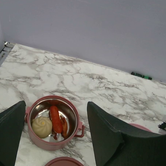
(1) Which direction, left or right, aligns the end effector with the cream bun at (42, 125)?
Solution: Left
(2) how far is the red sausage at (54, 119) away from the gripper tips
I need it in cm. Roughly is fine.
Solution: About 29cm
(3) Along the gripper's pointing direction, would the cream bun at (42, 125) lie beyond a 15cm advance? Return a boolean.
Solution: False
